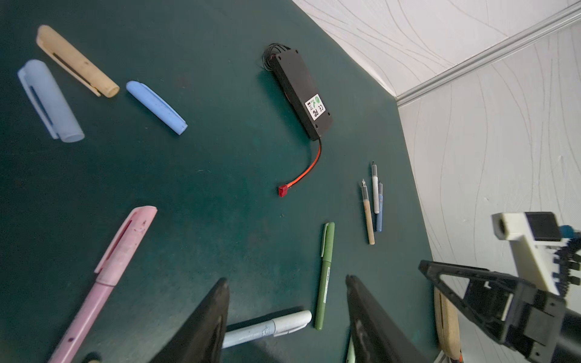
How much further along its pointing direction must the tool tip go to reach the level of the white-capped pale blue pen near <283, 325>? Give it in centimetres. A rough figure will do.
7cm

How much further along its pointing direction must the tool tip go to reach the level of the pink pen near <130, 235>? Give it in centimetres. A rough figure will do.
6cm

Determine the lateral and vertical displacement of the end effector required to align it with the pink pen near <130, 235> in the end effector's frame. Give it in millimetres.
left by 121mm, down by 24mm

